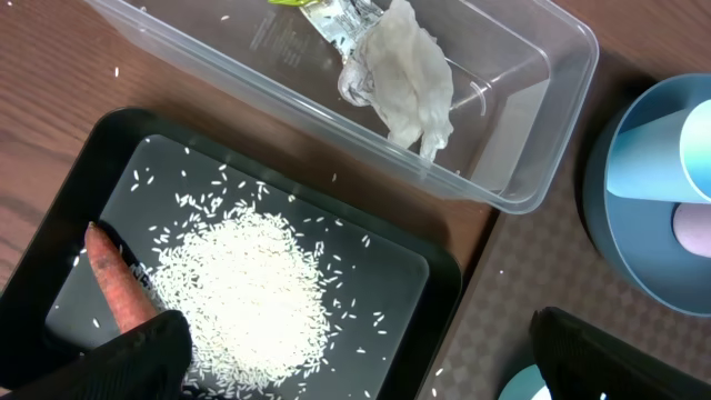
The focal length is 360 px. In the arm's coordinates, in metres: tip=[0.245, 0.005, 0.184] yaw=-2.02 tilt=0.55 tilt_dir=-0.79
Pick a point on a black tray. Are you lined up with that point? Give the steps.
Black tray: at (67, 211)
Where the gripper would land: (307, 256)
Error right in the picture ~ -0.158 m
Error up in the picture ~ 0.031 m
Picture right, in the arm's axes = (cos(yaw), sin(yaw)) = (cos(-2.02), sin(-2.02)) = (-0.434, -0.901)
Picture up, in the arm's axes = (-sin(yaw), cos(yaw)) = (0.901, -0.434)
Move = error right * picture right + error up * picture up = -0.158 * (-0.434, -0.901) + 0.031 * (0.901, -0.434) = (0.097, 0.129) m
Goal = tip + move = (0.245, 0.005) + (0.097, 0.129) = (0.342, 0.134) m
Distance to move = sqrt(0.097**2 + 0.129**2) = 0.161 m
Lined up (within 0.02 m)? 0.161 >= 0.02, so no
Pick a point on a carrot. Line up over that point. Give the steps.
Carrot: at (114, 277)
Where the gripper would land: (307, 256)
Error right in the picture ~ -0.130 m
Error up in the picture ~ -0.013 m
Picture right, in the arm's axes = (cos(yaw), sin(yaw)) = (cos(-2.02), sin(-2.02)) = (-0.434, -0.901)
Picture up, in the arm's axes = (-sin(yaw), cos(yaw)) = (0.901, -0.434)
Move = error right * picture right + error up * picture up = -0.130 * (-0.434, -0.901) + (-0.013) * (0.901, -0.434) = (0.045, 0.123) m
Goal = tip + move = (0.245, 0.005) + (0.045, 0.123) = (0.290, 0.128) m
Distance to move = sqrt(0.045**2 + 0.123**2) = 0.131 m
Lined up already (within 0.02 m)? 0.131 >= 0.02, so no
